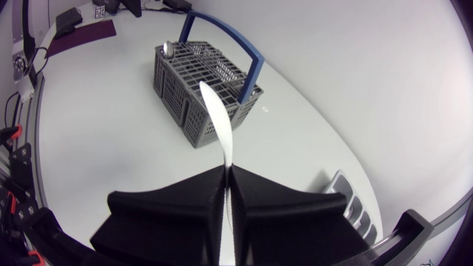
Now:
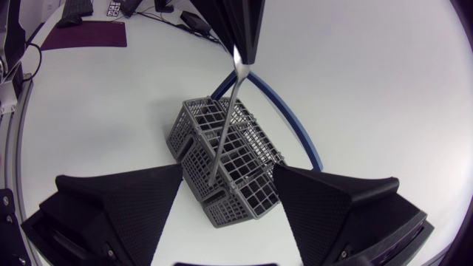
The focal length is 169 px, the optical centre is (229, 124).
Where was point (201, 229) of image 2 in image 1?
[181, 149]
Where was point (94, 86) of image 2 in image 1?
[93, 65]
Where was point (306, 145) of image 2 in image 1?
[241, 42]
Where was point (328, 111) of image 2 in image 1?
[309, 47]
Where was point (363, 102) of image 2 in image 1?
[341, 30]
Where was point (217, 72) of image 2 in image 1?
[199, 36]
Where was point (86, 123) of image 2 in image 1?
[90, 88]
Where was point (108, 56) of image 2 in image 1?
[102, 45]
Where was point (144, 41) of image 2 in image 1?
[131, 28]
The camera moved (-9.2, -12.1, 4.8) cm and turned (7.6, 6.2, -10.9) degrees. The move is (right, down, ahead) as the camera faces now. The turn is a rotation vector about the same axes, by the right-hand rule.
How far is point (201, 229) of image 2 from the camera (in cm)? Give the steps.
Match in image 1: (181, 149)
Lens distortion: too large to triangulate
Depth by eye ≈ 26.1 cm
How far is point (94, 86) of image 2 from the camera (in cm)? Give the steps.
Match in image 1: (93, 65)
Lens distortion: too large to triangulate
Depth by eye ≈ 30.4 cm
